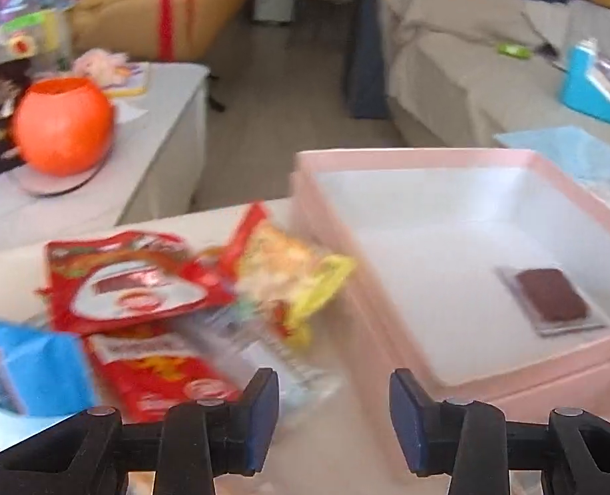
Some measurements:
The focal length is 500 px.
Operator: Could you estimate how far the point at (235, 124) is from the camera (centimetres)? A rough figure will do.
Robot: Approximately 193 centimetres.
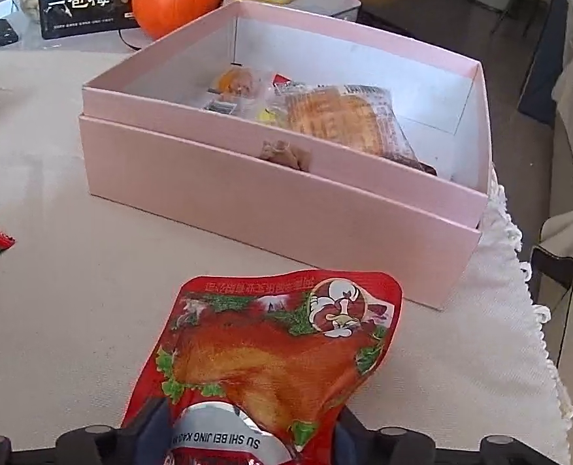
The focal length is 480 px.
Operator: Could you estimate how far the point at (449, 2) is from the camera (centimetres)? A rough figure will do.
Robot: Approximately 325 centimetres.
